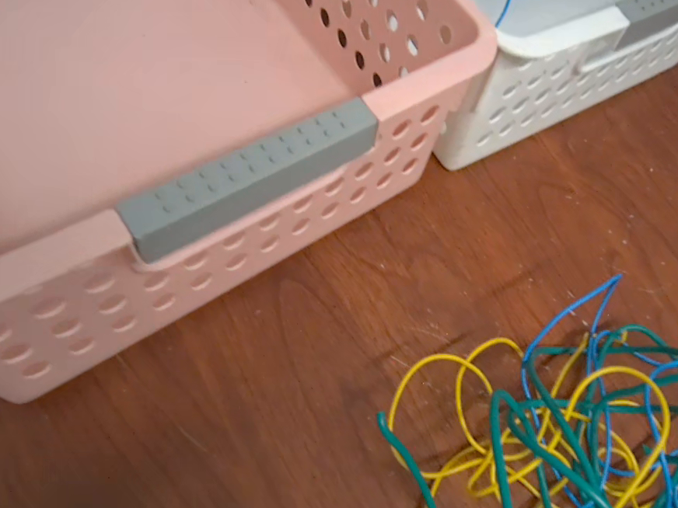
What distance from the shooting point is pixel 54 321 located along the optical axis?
0.169 metres

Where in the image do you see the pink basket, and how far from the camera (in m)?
(75, 329), 0.179 m

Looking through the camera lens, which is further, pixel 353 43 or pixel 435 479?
pixel 353 43

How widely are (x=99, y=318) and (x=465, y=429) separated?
0.141 m

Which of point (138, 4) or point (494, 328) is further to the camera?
point (138, 4)

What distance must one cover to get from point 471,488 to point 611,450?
0.211ft

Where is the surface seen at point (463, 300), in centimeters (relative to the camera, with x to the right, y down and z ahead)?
(5.9, 2.1, 23.6)

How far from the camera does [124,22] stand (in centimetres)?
28.7

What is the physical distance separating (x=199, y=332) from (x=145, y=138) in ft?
0.298

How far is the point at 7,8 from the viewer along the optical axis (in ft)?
0.928

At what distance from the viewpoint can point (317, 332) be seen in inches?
8.79

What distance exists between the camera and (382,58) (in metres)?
0.248

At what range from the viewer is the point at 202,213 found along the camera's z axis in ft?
0.489

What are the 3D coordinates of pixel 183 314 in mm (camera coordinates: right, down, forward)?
(-59, 24, 214)

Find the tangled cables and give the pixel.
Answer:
(574, 452)

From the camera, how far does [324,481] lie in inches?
7.70

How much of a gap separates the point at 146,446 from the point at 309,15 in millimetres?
206

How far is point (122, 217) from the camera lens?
0.468ft

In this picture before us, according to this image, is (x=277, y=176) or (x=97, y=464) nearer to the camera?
(x=277, y=176)
